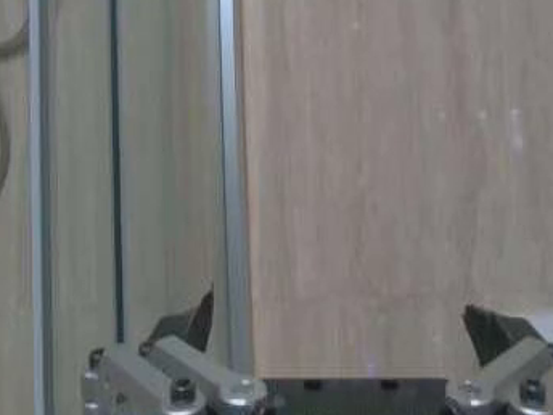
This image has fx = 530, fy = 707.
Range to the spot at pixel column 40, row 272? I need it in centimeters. It's roughly 39.4 cm from the lens.
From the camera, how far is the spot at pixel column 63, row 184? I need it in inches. Estimated at 16.2 in.
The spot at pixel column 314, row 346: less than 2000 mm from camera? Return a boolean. True
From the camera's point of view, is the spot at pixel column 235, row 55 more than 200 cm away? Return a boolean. False
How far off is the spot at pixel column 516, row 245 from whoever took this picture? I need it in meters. I'd estimate 0.789 m.
